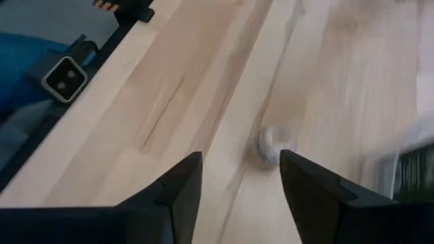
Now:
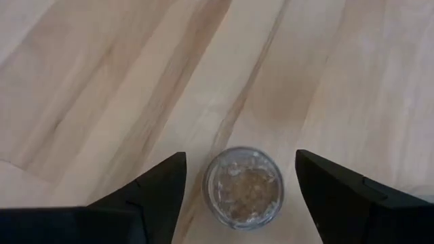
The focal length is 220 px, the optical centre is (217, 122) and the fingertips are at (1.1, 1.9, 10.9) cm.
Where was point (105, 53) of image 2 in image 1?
[181, 80]
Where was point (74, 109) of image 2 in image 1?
[166, 114]
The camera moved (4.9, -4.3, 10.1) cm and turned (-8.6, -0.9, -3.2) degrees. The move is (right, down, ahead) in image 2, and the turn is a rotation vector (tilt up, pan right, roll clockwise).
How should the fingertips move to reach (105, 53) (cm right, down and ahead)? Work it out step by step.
Same point in image 1: (181, 80)
Lens distortion: small
Without the rotation = (181, 80) rotated by (8.6, 0.9, 3.2) degrees = (187, 43)
Disparity in x = 187 − 105 = 82 px
Pixels from centre = 187 − 217 = -30 px
Depth = (focal length × move right − pixels from centre × move ahead) / disparity = (220 × 4.9 − (-30) × 10.1) / 82 = (1078 − (-303)) / 82 = 1381 / 82 = 16.8 cm
Right of the camera ≈ -8.7 cm
Down from the camera ≈ -5.3 cm
From the fingertips = (right, down, depth) − fingertips = (-8.7, -5.3, 16.8) − (1.1, 1.9, 10.9) = (-9.8, -7.2, 5.9) cm
Would the fingertips close on that exact spot? no
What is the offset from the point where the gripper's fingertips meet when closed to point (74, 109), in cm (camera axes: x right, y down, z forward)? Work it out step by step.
Same point in image 1: (166, 114)
Lens distortion: small
Without the rotation = (166, 114) rotated by (8.6, 0.9, 3.2) degrees = (170, 78)
Disparity in x = 170 − 74 = 96 px
Pixels from centre = 170 − 217 = -47 px
Depth = (focal length × move right − pixels from centre × move ahead) / disparity = (220 × 4.9 − (-47) × 10.1) / 96 = (1078 − (-474.7)) / 96 = 1552.7 / 96 = 16.2 cm
Right of the camera = (x − centre x) × depth / focal length = (74 − 217) × 16.2 / 220 = -10.5 cm
Down from the camera = (y − centre y) × depth / focal length = (109 − 122) × 16.2 / 220 = -1.0 cm
From the fingertips = (right, down, depth) − fingertips = (-10.5, -1.0, 16.2) − (1.1, 1.9, 10.9) = (-11.6, -2.9, 5.3) cm
Would the fingertips close on that exact spot? no
